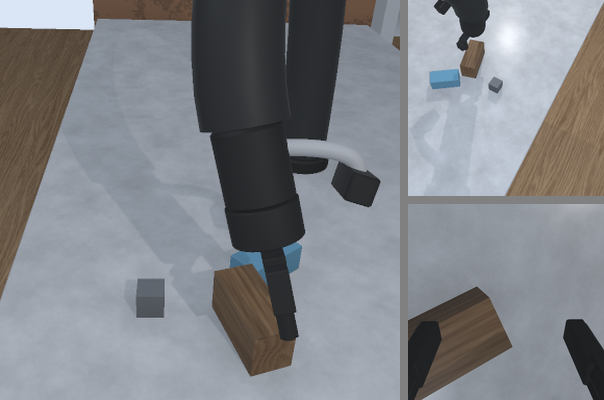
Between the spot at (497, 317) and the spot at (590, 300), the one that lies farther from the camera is the spot at (590, 300).
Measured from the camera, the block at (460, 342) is 12.8cm away.
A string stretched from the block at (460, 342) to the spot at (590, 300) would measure 15.6cm.
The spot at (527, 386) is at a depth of 21.5cm.
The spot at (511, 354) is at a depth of 19.8cm.
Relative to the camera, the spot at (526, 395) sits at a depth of 21.7cm.
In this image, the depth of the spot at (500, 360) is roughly 19.6cm.
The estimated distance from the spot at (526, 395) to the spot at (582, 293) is 13.0cm.
